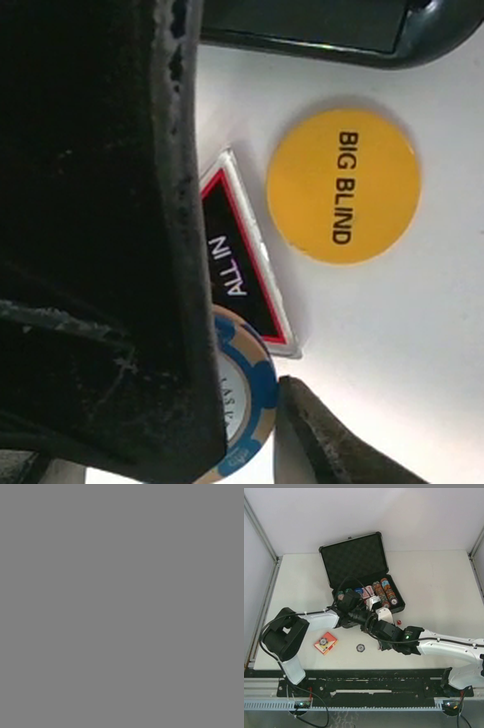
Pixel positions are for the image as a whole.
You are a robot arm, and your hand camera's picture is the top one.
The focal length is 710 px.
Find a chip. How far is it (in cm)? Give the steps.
Position in the image: (250, 409)
Opposite edges: (228, 476), (249, 324)
Apparent span = √((249 - 228)² + (476 - 324)²) = 153 px
Real span ≈ 3.3 cm
Distance from the camera = focal length · real span / apparent span = 710 · 3.3 / 153 = 15.3 cm
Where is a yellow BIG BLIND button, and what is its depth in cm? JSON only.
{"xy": [345, 186], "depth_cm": 21.9}
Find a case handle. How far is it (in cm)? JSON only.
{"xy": [327, 22], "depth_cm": 19.7}
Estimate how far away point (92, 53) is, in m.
0.061
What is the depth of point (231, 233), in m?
0.219
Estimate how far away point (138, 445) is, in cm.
10.1
